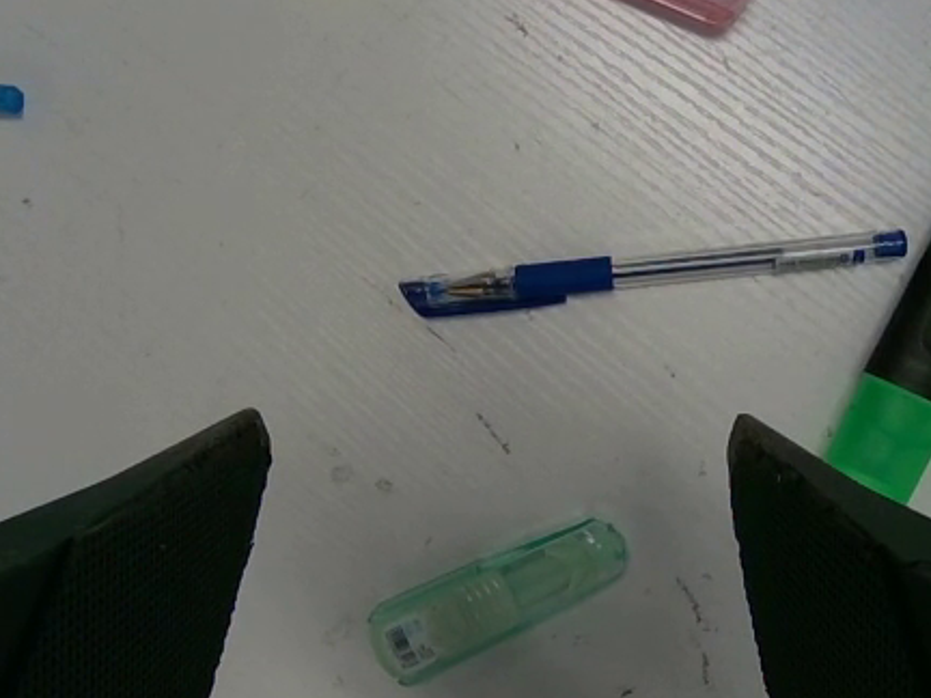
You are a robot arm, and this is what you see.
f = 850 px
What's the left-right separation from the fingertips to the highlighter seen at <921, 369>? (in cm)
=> 11 right
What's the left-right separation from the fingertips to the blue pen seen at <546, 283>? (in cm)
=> 1 right
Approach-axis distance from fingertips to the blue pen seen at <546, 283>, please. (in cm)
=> 9
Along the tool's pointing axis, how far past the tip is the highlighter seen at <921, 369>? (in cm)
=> 6
